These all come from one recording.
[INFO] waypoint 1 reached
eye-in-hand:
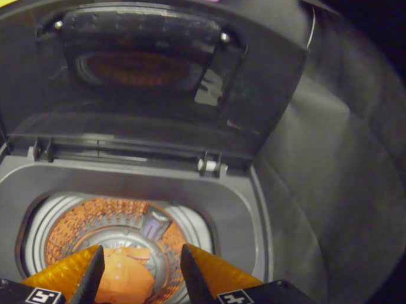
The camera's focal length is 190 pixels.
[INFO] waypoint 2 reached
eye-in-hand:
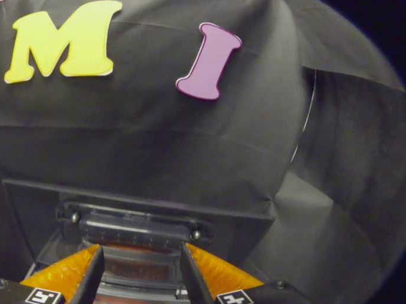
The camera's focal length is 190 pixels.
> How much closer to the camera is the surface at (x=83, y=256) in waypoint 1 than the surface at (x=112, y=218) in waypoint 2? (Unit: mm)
76 millimetres
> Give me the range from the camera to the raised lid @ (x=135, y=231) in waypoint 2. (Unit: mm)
165 millimetres
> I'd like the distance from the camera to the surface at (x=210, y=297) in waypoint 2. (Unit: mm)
66 millimetres
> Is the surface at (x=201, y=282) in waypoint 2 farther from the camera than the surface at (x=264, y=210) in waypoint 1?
no
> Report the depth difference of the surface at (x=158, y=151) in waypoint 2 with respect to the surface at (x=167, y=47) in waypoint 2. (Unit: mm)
134 millimetres
